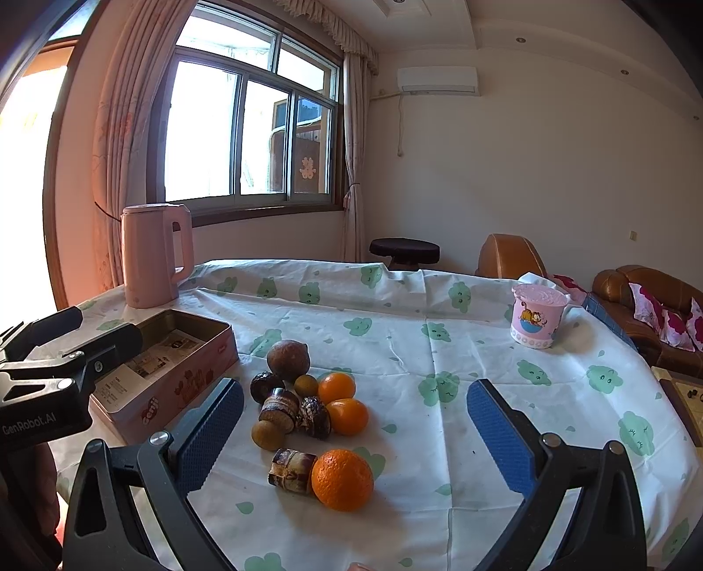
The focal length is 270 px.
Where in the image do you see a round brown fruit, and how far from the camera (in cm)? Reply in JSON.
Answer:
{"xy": [288, 360], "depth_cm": 27.3}

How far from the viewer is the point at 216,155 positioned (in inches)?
49.90

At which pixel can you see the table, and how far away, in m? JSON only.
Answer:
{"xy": [440, 334], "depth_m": 0.410}

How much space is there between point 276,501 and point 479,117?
2.80 m

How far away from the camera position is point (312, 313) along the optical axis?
0.47 metres

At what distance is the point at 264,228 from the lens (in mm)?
1653

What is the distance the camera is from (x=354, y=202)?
7.760 feet

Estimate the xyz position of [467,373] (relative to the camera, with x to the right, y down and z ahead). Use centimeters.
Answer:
(14.2, 8.9, 31.3)

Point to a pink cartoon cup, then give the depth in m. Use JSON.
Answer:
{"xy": [536, 321], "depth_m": 0.352}

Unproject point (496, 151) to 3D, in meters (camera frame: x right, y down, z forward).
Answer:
(1.286, -1.367, 1.916)

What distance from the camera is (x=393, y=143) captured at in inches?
91.15

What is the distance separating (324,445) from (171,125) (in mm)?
1564

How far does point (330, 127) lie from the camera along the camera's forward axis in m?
2.08

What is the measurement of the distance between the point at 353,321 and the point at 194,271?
1.355 feet

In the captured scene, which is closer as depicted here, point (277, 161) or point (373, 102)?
point (277, 161)

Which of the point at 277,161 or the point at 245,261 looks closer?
the point at 245,261

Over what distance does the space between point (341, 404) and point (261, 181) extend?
182.9cm

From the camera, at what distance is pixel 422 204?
2399 mm

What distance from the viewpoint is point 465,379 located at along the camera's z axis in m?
0.30

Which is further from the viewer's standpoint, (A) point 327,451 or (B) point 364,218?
(B) point 364,218
